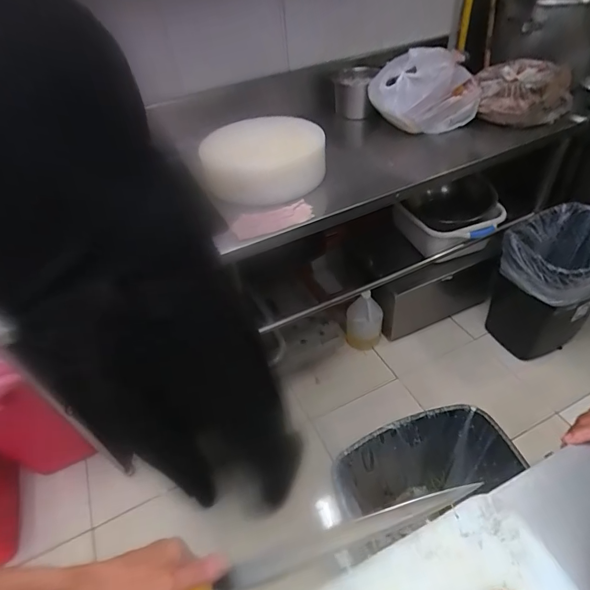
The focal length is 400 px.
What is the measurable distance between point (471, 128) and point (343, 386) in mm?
1014

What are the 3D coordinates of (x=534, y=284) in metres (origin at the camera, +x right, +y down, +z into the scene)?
(0.796, -0.034, 1.327)

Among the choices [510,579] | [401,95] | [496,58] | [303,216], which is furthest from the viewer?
[496,58]

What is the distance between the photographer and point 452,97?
4.100 ft

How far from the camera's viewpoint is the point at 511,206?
1473 millimetres

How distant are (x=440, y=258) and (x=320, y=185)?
54.2cm

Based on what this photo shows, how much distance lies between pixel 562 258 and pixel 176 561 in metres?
1.682

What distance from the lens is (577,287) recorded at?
1271mm

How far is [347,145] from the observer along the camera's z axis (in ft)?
4.521

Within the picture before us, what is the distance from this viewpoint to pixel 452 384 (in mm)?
1504

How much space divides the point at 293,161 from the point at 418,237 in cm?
58.6

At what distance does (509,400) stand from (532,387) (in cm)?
9.3

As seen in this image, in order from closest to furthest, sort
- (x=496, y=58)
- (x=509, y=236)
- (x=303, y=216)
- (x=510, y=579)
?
(x=510, y=579)
(x=303, y=216)
(x=509, y=236)
(x=496, y=58)

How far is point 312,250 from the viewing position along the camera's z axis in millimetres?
1391

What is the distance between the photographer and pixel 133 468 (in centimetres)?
135.8

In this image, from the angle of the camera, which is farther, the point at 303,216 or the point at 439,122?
the point at 439,122

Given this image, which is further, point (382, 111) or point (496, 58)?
point (496, 58)

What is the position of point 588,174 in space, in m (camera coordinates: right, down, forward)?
(1.077, -0.444, 1.466)

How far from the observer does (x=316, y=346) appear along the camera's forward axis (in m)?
1.500

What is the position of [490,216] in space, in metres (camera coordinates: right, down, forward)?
(0.707, -0.285, 1.445)

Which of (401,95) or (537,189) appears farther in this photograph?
(537,189)

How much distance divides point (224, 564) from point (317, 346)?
111.6 centimetres

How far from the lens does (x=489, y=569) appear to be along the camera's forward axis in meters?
0.439
